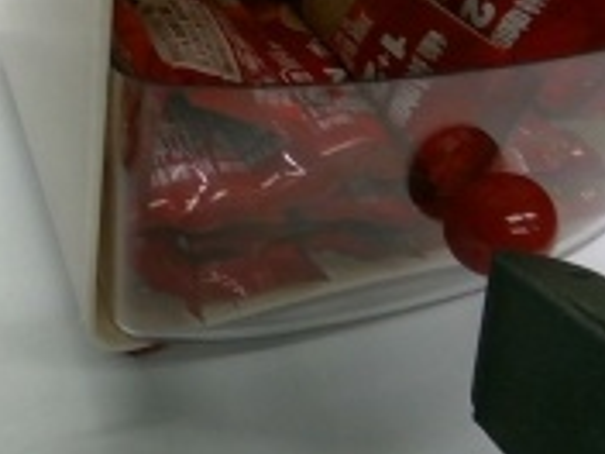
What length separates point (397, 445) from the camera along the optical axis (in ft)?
0.530

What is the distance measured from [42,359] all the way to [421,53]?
99 millimetres

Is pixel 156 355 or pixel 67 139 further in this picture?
pixel 156 355

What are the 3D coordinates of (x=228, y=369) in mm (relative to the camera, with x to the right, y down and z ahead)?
(-17, 32, 165)

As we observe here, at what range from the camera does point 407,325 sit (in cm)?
18.5

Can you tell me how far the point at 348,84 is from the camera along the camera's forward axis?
0.122m

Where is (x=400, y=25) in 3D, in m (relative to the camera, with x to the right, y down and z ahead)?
(0.017, -0.037, 0.143)

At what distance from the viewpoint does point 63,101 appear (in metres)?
0.123

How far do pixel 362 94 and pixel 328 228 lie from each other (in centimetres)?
2.9

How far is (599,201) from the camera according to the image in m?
0.175

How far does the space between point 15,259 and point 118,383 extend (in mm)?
44

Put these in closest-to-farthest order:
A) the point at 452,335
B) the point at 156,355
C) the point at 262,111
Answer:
the point at 262,111 < the point at 156,355 < the point at 452,335

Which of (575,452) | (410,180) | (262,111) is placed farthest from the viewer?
(410,180)

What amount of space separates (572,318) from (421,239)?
7.0 centimetres

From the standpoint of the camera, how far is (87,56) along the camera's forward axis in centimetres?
10.1

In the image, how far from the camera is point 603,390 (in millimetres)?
82

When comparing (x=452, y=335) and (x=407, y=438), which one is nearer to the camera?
(x=407, y=438)

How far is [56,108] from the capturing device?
0.129 m

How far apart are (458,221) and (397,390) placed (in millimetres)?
57

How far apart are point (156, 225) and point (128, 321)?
2.2 cm

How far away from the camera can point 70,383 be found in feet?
0.505

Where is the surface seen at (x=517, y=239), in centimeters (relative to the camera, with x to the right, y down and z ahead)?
(3.3, 0.2, 12.6)

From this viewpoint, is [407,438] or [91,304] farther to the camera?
[407,438]
